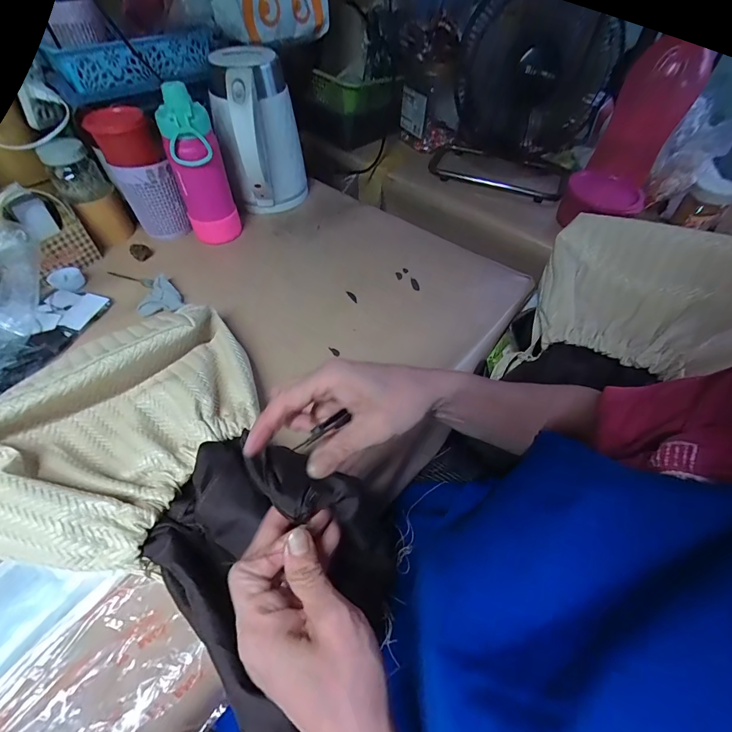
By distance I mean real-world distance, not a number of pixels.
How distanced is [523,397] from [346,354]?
250mm

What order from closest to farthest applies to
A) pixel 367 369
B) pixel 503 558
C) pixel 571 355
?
pixel 503 558, pixel 367 369, pixel 571 355

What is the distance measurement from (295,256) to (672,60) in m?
0.71

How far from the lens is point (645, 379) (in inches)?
17.37

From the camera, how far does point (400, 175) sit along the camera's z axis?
0.82 metres

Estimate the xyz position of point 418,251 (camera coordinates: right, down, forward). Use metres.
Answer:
(0.087, -0.188, 0.608)

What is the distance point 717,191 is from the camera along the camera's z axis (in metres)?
0.67

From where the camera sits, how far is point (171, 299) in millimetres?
515

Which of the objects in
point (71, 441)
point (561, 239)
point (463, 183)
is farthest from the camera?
point (463, 183)

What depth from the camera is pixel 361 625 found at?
0.20 m

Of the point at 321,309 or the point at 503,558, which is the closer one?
the point at 503,558

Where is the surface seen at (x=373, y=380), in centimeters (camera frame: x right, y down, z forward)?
(0.5, 1.0, 26.1)

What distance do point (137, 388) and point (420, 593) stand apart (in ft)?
1.18

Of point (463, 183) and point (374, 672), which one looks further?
point (463, 183)

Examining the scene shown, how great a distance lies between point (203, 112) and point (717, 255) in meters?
0.70

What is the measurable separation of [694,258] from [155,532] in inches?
27.20

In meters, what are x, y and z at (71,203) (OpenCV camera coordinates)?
(-0.437, -0.241, 0.550)

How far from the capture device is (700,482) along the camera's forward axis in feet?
0.63

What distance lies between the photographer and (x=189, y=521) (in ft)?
1.03

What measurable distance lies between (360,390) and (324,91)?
2.747ft

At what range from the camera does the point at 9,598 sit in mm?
306

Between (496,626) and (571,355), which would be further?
(571,355)

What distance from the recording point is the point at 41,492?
292mm
